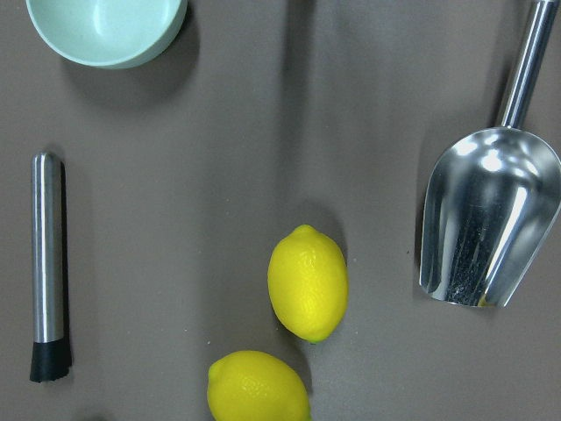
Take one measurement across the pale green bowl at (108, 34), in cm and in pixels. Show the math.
Physical span ≈ 10.9 cm
Edge pixels: (39, 34), (176, 34)
Apparent span = 176 - 39 = 137 px
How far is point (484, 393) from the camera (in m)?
0.346
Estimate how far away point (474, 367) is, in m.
0.347
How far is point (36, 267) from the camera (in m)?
0.368
